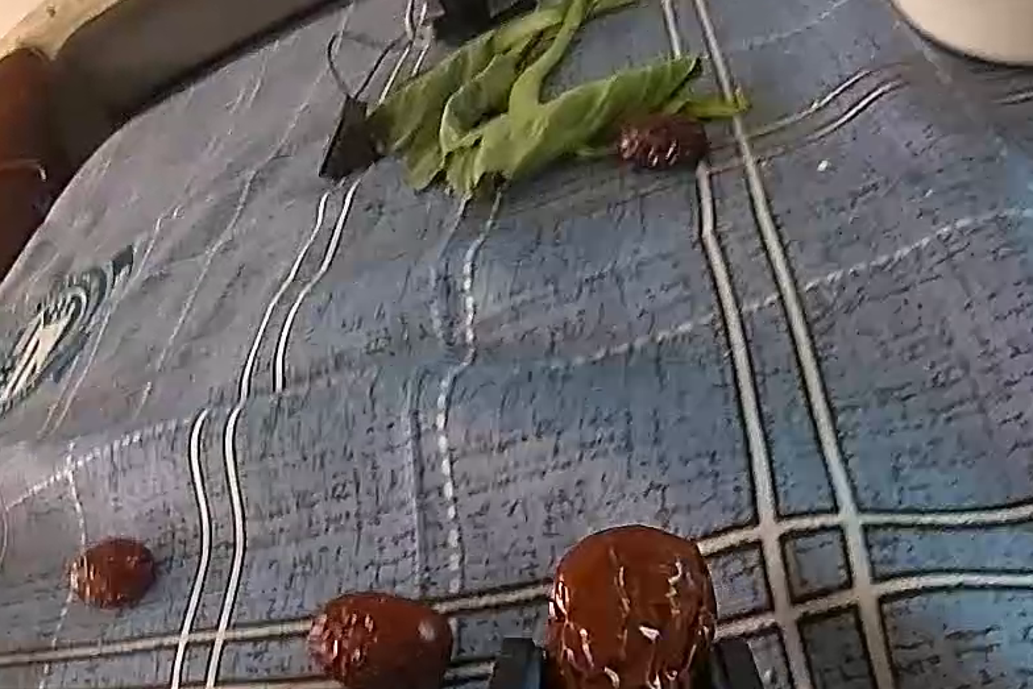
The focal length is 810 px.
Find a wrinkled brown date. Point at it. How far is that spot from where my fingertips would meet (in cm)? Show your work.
Where the fingertips would meet: at (621, 677), depth ≈ 12.9 cm
Wrinkled brown date: at (630, 623), depth ≈ 11.4 cm
Forward = object depth - fingertip depth = 11.4 - 12.9 = -1.5 cm
Right of the fingertips ≈ 0.1 cm
Down from the fingertips ≈ -1.2 cm
Straight-line distance = √(forward² + right² + down²) = √((-1.5)² + 0.1² + (-1.2)²) = 1.9 cm
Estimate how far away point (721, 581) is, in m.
0.142
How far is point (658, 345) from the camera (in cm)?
19.0
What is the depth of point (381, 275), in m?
0.250
